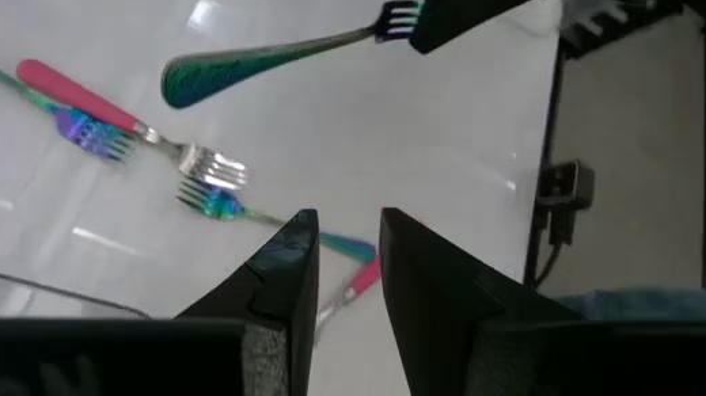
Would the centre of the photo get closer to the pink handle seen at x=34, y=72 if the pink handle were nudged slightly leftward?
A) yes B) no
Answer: B)
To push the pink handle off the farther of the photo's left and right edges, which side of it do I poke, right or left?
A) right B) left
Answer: B)
